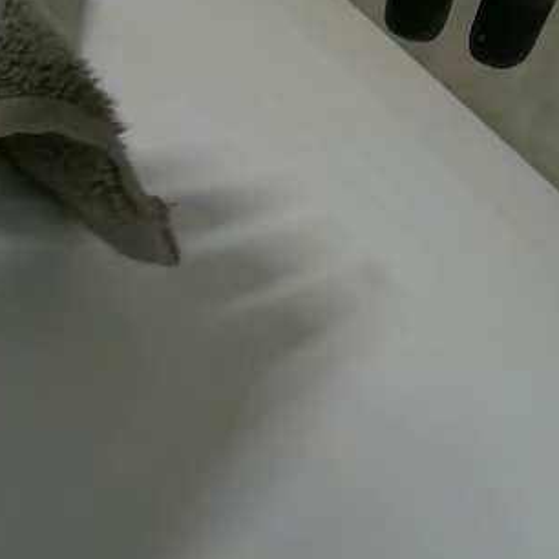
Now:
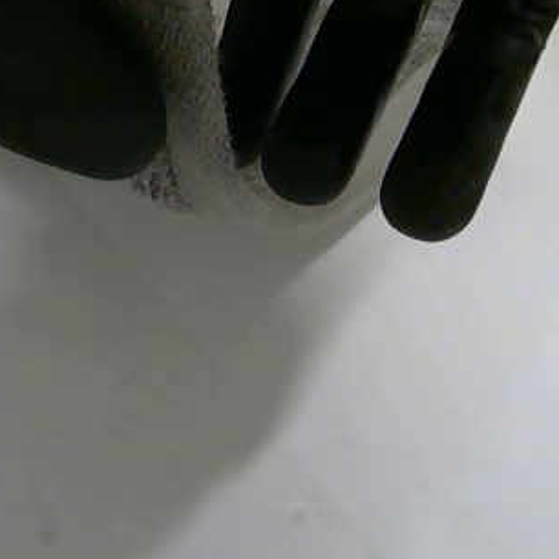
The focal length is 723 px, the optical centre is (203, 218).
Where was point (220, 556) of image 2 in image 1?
out of view
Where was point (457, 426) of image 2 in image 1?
out of view
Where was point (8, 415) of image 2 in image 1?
out of view
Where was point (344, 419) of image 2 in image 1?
out of view
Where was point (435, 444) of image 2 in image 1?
out of view
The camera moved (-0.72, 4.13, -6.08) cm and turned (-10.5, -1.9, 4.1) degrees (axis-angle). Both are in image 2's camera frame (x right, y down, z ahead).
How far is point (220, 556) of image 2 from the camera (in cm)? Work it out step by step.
In image 1: out of view, so can't triangulate
Estimated depth: about 14.5 cm
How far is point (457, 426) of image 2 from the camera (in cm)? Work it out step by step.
In image 1: out of view, so can't triangulate
Estimated depth: about 20.2 cm
